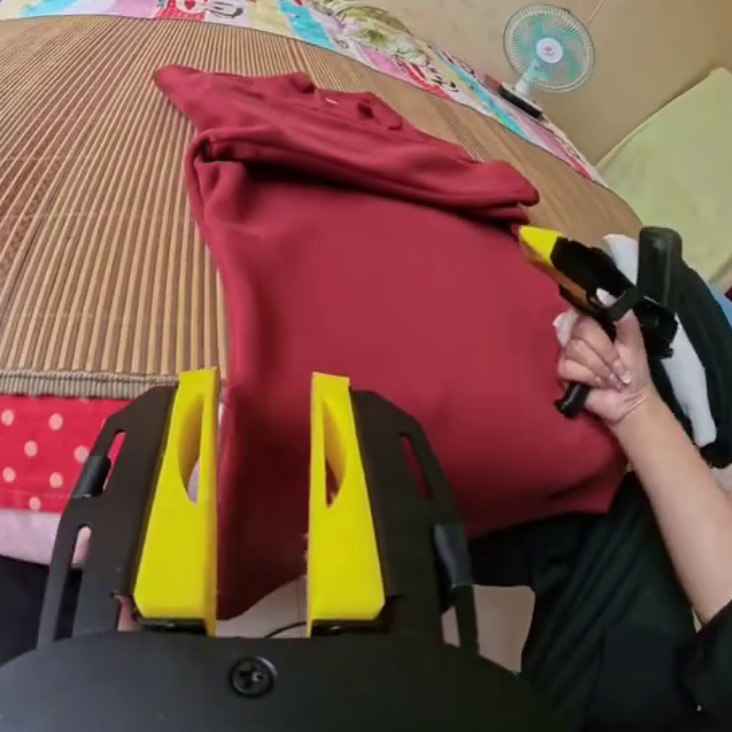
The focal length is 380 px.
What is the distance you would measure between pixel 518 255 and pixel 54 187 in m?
0.516

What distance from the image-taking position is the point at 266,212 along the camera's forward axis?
0.933 feet

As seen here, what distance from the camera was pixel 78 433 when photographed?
161 millimetres

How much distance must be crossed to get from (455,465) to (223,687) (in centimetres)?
25.0

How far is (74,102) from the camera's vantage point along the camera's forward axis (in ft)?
0.948

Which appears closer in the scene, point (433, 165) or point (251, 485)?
point (251, 485)

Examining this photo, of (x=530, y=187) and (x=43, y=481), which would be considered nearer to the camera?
(x=43, y=481)

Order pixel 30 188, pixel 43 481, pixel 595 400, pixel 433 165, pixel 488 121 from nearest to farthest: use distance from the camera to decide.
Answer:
pixel 43 481 < pixel 30 188 < pixel 595 400 < pixel 433 165 < pixel 488 121

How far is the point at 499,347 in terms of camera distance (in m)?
0.345

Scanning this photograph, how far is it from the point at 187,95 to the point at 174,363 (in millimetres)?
325

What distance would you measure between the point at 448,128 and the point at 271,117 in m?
0.527

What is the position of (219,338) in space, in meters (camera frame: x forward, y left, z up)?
(0.223, 0.091, 0.018)

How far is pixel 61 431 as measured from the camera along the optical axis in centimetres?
15.6

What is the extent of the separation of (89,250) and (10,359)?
10.0 cm

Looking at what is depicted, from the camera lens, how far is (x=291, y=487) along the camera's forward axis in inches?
7.99

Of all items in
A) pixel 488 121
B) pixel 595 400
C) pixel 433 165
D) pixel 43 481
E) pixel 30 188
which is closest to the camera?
pixel 43 481

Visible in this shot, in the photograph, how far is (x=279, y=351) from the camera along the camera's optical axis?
8.76 inches

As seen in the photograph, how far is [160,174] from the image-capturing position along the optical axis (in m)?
0.280

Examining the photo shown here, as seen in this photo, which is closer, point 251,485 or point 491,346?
point 251,485

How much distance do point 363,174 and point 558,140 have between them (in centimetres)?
143.1

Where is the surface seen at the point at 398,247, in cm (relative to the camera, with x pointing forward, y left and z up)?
(34.7, -3.3, 10.9)

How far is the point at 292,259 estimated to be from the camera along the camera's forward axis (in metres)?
0.270

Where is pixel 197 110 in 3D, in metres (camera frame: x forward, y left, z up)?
(0.317, 0.159, 0.272)
